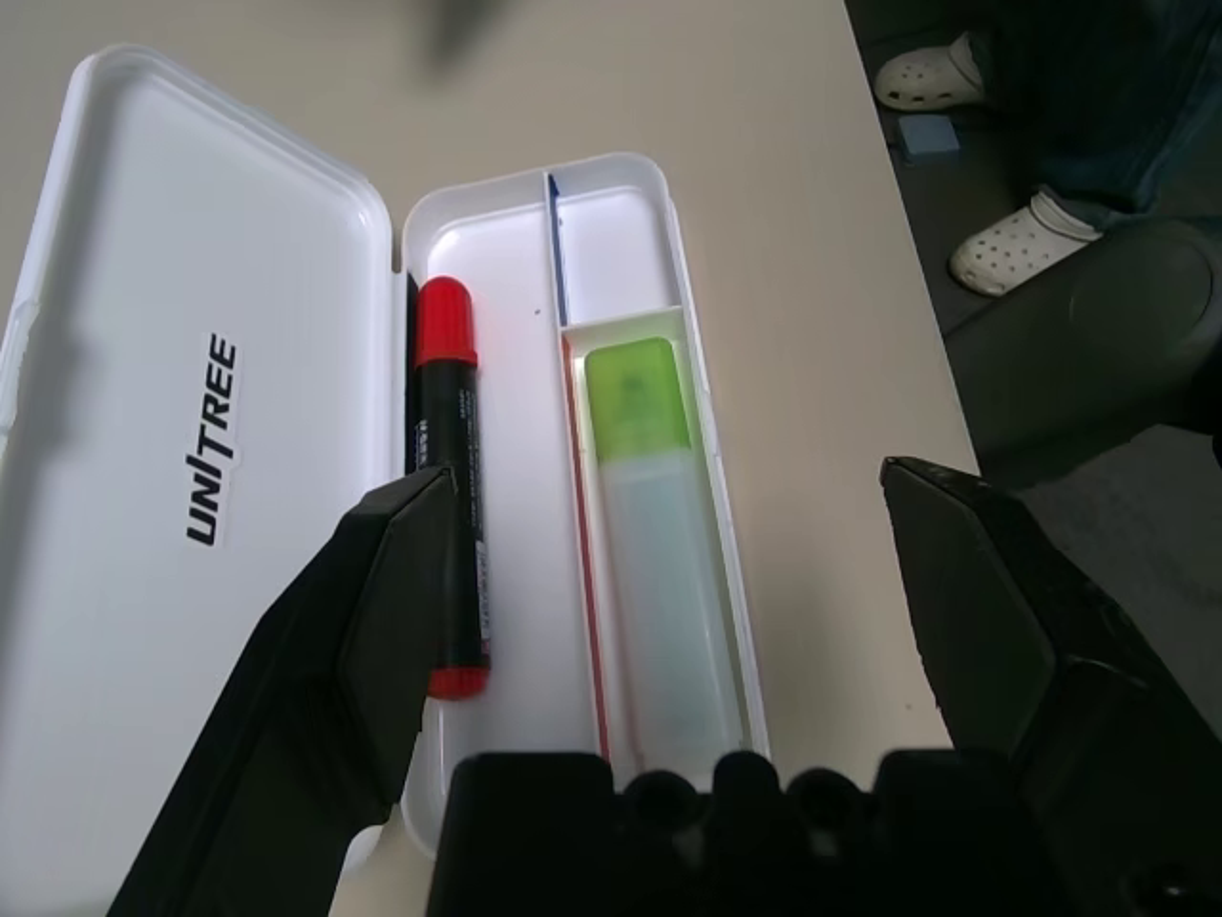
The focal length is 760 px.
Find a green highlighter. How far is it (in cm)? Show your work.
Location: (652, 482)
Edges: (613, 567), (715, 553)
Apparent size = √((715 - 613)² + (567 - 553)²) = 103 px
Actual size ≈ 2.7 cm
Distance = focal length × actual size / apparent size = 760 × 2.7 / 103 = 19.9 cm
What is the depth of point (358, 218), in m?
0.236
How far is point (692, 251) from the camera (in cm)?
24.3
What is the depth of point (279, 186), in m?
0.212
